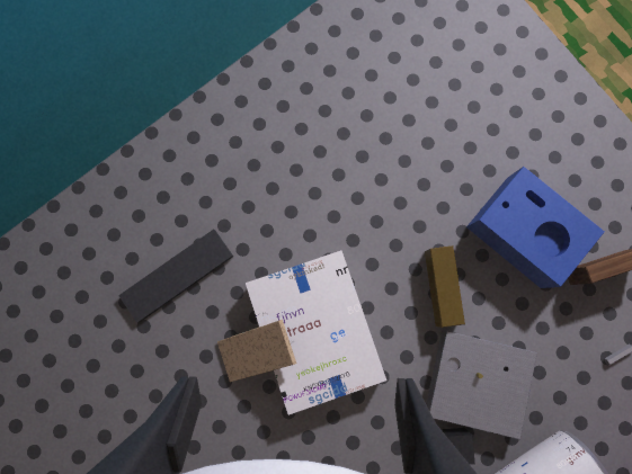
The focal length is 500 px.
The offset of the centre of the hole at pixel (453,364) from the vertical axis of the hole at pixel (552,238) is 154 millimeters.
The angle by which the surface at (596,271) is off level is 1 deg.
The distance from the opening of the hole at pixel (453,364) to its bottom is 3 millimeters.
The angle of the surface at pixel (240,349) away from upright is 56 deg.
